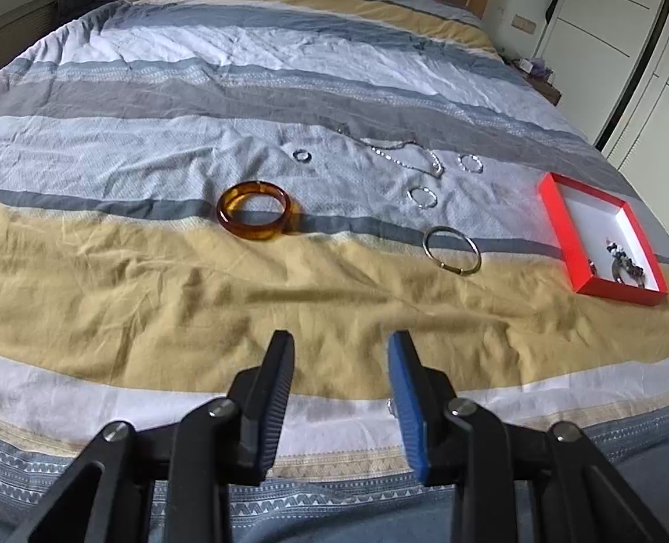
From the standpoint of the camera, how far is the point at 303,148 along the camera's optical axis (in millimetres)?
436

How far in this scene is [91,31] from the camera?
0.696 m

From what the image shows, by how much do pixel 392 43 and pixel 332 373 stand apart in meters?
1.033

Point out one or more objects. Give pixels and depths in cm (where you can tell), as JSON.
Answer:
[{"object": "thin metal bangle", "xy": [453, 251]}, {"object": "bed", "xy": [173, 286], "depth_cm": 27.1}, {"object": "red box", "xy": [556, 228], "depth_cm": 43.5}, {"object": "amber bangle", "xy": [257, 209]}, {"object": "small ring", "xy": [302, 155]}, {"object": "chain necklace", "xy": [399, 155]}]

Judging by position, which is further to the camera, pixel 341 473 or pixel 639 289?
pixel 639 289

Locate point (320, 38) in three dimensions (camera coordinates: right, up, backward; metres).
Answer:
(-0.042, 0.626, -0.815)

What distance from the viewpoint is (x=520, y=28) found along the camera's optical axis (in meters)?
1.566

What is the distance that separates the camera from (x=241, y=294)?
0.281 metres

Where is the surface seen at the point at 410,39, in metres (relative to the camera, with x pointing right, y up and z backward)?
(0.260, 0.795, -1.021)

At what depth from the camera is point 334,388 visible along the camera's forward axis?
0.835 feet

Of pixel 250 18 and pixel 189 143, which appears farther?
pixel 250 18

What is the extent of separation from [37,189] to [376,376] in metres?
0.415

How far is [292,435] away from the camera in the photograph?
0.219 m

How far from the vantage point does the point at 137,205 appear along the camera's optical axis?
1.056 feet

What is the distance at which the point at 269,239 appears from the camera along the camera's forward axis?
334 millimetres

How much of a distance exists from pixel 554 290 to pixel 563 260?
0.253 feet

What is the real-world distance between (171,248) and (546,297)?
15.42 inches

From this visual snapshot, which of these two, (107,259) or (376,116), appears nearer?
(107,259)
